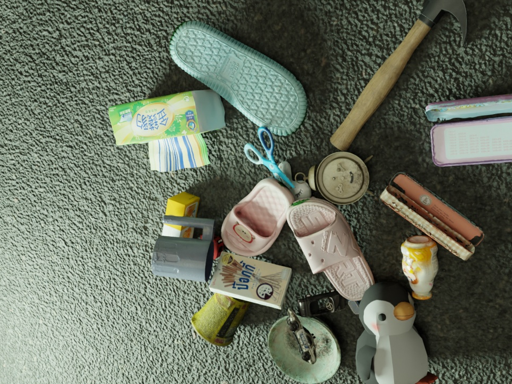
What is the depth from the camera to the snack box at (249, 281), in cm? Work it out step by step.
Opposite edges: (214, 271), (286, 289)
Actual size across the line of sight ≈ 14.8 cm
Apparent size = √((286 − 214)² + (289 − 271)²) = 74 px
Focal length ≈ 490 px
Depth = focal length × actual size / apparent size = 490 × 14.8 / 74 = 98.0 cm
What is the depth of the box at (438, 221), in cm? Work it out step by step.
Opposite edges: (388, 184), (475, 248)
Actual size across the line of sight ≈ 18.5 cm
Apparent size = √((475 − 388)² + (248 − 184)²) = 108 px
Depth = focal length × actual size / apparent size = 490 × 18.5 / 108 = 83.9 cm
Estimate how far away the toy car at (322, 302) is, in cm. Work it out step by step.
Opposite edges: (298, 310), (346, 299)
Actual size across the line of sight ≈ 9.6 cm
Apparent size = √((346 − 298)² + (310 − 299)²) = 49 px
Depth = focal length × actual size / apparent size = 490 × 9.6 / 49 = 96.0 cm
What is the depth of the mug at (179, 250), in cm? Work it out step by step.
Opposite edges: (183, 216), (183, 279)
Actual size across the line of sight ≈ 12.2 cm
Apparent size = 279 − 216 = 63 px
Depth = focal length × actual size / apparent size = 490 × 12.2 / 63 = 94.9 cm
